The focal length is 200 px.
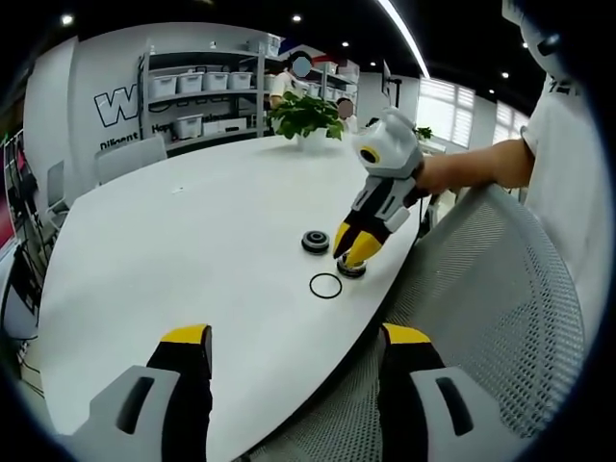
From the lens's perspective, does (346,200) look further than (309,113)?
No

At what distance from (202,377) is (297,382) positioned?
123 mm

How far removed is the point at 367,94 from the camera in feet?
14.978

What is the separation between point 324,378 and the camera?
0.527ft

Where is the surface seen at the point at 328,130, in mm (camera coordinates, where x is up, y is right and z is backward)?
(503, 127, -891)

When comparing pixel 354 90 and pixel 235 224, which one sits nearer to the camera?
pixel 235 224

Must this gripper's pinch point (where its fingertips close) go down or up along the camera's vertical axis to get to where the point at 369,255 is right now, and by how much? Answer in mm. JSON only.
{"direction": "up", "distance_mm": 34}

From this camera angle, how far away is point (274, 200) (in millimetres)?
464

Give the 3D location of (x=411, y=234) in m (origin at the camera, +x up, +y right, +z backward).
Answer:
(0.000, 0.225, -0.378)

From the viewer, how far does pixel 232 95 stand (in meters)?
2.179

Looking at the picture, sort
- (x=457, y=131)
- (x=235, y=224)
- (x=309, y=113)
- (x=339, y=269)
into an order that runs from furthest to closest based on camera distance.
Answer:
1. (x=457, y=131)
2. (x=309, y=113)
3. (x=235, y=224)
4. (x=339, y=269)

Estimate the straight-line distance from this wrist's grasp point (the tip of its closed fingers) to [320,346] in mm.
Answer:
97

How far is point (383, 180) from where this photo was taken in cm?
25.2

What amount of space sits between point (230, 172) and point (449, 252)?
2.127ft

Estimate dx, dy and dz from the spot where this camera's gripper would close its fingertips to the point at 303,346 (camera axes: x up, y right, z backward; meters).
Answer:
(-0.059, -0.002, -0.074)

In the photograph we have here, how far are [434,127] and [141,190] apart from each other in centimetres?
608.7

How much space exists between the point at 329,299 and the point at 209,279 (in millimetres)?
165

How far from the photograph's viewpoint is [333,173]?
65.5 cm

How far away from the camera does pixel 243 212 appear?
41.4cm

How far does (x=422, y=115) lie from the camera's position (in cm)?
415.1

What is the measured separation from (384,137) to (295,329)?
0.236 meters

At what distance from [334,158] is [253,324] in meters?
0.793

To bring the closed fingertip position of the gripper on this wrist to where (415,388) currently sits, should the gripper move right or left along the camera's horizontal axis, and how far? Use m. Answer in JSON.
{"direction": "right", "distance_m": 0.035}

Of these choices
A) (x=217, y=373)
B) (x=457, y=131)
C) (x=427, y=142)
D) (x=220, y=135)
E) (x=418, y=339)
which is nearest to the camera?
(x=418, y=339)

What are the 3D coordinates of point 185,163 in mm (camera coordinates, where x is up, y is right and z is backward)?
(326, -536, -782)

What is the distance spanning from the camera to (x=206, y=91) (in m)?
1.615
